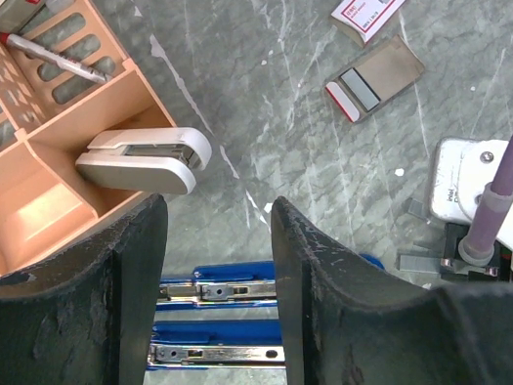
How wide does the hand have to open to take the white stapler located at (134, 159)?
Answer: I'd estimate 44 mm.
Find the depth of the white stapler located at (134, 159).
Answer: Close to 280 mm.
